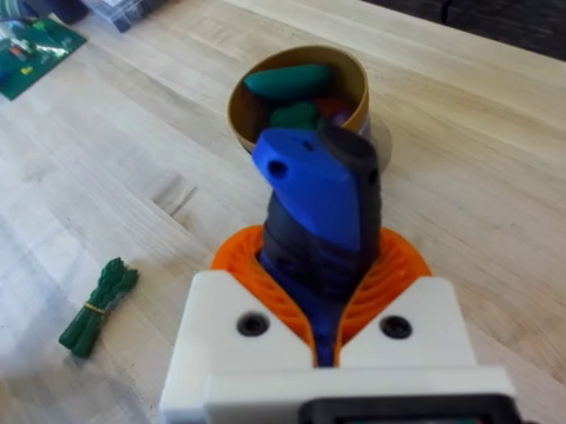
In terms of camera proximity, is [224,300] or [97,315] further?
[97,315]

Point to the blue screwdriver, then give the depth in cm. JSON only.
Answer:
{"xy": [316, 193], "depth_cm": 14.0}

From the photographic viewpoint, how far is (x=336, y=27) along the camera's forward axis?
58.8 cm

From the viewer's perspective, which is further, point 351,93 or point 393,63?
point 393,63

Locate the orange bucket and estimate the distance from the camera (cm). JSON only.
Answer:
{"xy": [238, 108], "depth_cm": 43.0}

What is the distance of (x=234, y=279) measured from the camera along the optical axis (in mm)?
137

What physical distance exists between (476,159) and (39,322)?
0.50 m

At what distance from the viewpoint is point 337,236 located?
0.475 ft

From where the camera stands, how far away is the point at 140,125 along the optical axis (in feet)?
1.96

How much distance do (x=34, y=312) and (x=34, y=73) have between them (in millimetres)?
438

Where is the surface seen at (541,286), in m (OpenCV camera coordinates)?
(0.222, 0.065, 0.358)

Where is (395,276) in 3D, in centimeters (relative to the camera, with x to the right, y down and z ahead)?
(3.8, 2.1, 14.2)

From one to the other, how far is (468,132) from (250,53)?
1.062 ft

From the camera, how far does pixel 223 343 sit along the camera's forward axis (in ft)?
0.38

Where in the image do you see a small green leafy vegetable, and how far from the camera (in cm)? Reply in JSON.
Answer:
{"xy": [100, 309], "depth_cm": 45.6}

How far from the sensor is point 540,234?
37.9 centimetres

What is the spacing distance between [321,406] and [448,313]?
0.164 ft

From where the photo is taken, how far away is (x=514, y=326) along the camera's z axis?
349 mm

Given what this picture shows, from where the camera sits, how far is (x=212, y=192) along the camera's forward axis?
506 mm

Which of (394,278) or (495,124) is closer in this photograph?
(394,278)
